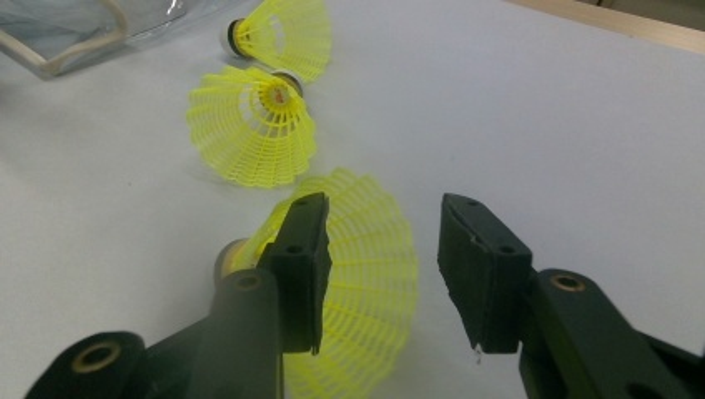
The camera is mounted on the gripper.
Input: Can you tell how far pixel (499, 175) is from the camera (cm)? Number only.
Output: 20.1
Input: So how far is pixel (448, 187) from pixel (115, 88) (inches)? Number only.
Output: 9.5
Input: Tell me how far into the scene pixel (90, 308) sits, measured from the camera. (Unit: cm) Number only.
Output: 15.3
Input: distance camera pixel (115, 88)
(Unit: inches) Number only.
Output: 10.1
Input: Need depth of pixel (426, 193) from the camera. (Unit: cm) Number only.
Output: 19.3
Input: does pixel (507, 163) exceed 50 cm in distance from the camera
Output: no
